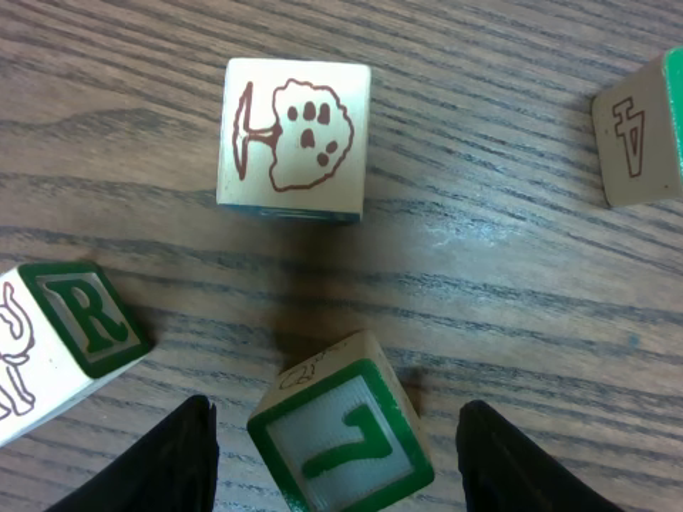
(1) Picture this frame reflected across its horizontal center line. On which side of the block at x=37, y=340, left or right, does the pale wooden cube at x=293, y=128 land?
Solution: Right.
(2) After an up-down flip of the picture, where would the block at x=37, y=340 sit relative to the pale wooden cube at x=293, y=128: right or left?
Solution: Left.
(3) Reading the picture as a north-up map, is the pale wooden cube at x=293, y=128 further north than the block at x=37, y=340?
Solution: Yes.
